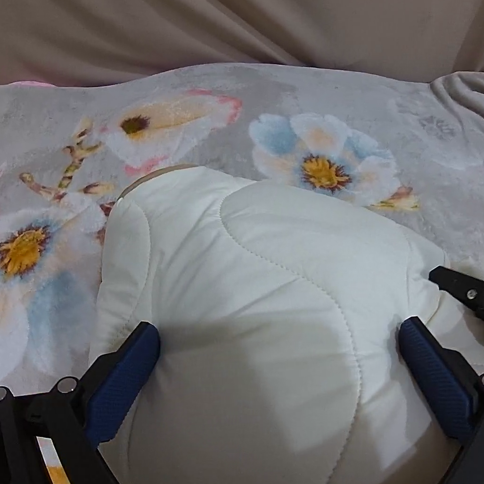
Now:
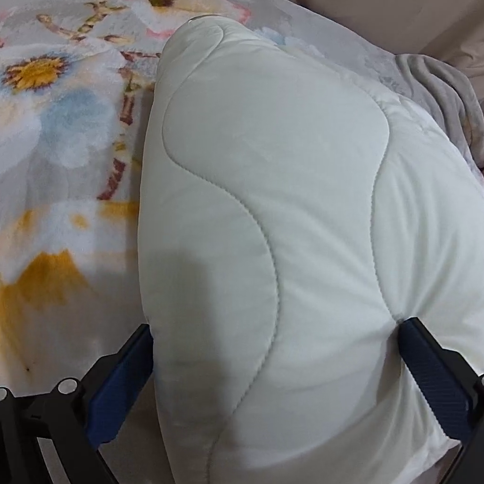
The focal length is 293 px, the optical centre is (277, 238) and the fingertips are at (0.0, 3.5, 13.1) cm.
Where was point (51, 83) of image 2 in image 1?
[34, 264]
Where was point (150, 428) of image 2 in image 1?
out of view
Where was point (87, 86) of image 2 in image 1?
[65, 266]
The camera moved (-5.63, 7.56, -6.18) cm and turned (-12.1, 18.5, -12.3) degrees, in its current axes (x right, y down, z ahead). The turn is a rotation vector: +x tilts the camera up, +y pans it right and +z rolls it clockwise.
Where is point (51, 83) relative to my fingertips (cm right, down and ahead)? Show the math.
Same point in image 1: (34, 264)
Lens distortion: too large to triangulate
Depth by eye ≈ 16.7 cm
Right of the camera ≈ -19.5 cm
Down from the camera ≈ -13.4 cm
From the fingertips = (right, down, depth) - fingertips = (-19.5, -13.4, 16.7) - (0.0, 3.5, 13.1) = (-19.5, -16.9, 3.6) cm
Between the fingers? no
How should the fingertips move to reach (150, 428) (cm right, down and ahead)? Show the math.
Same point in image 1: out of view, so can't triangulate
Depth by eye ≈ 11.1 cm
Right of the camera ≈ -6.2 cm
Down from the camera ≈ 9.3 cm
From the fingertips = (right, down, depth) - fingertips = (-6.2, 9.3, 11.1) - (0.0, 3.5, 13.1) = (-6.2, 5.8, -2.0) cm
Between the fingers? no
